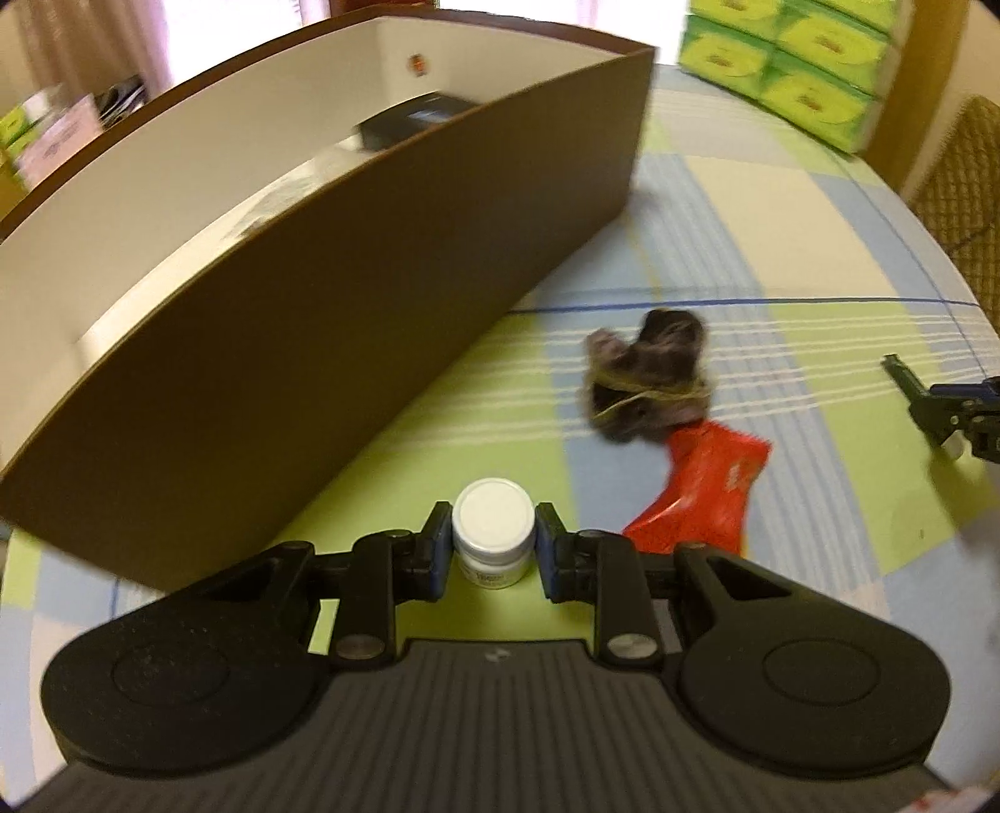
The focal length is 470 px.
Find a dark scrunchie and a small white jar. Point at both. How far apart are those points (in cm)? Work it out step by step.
Dark scrunchie: at (650, 381), depth ~ 17.4 cm
Small white jar: at (494, 532), depth ~ 12.5 cm
Offset across the image ~ 7.5 cm
Depth offset = 17.4 - 12.5 = 4.9 cm
Straight-line distance = sqrt(offset across the image**2 + depth offset**2) = sqrt(7.5**2 + 4.9**2) = 9.0 cm
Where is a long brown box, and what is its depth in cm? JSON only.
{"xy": [349, 349], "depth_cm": 15.0}
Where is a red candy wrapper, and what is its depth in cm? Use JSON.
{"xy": [706, 494], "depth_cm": 15.7}
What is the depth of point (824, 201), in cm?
31.6
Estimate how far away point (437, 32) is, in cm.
26.7
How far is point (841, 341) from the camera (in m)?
0.23
